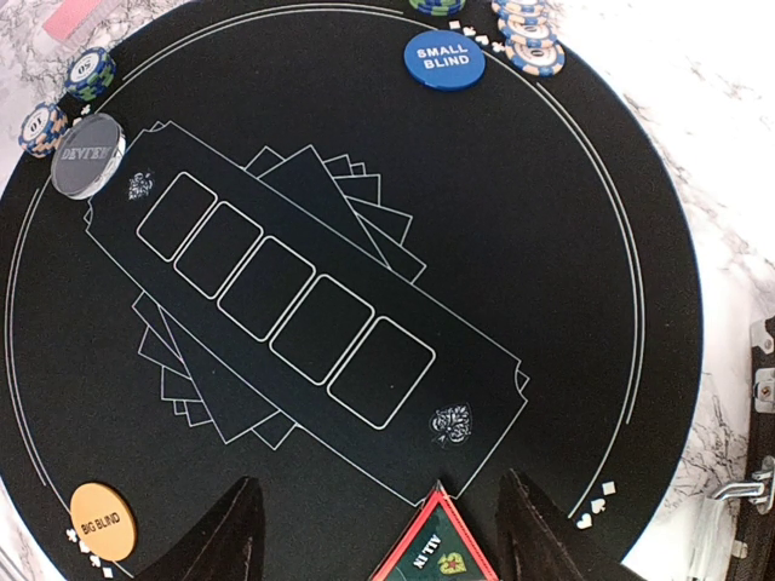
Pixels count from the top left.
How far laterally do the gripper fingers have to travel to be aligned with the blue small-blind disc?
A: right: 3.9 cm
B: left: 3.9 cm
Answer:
A
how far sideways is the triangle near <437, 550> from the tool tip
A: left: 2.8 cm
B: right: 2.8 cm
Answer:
B
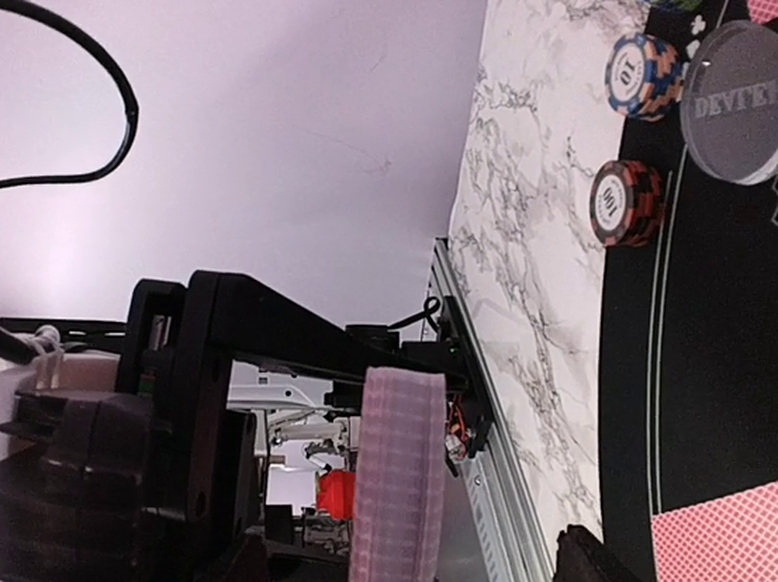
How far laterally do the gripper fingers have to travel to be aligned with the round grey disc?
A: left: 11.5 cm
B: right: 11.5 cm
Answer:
B
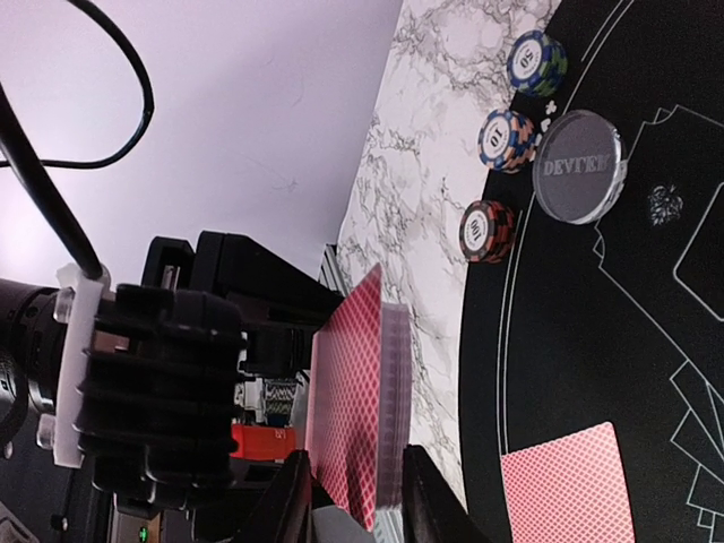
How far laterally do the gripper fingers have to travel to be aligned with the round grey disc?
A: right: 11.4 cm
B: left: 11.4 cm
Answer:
A
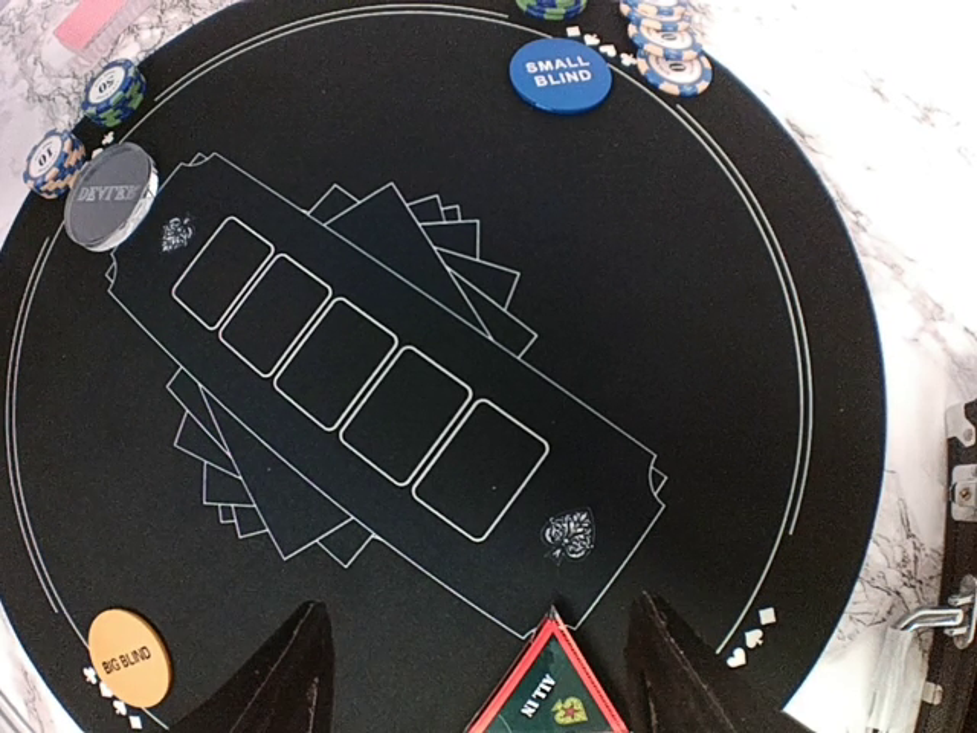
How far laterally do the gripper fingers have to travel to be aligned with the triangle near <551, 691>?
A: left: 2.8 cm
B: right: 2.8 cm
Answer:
B
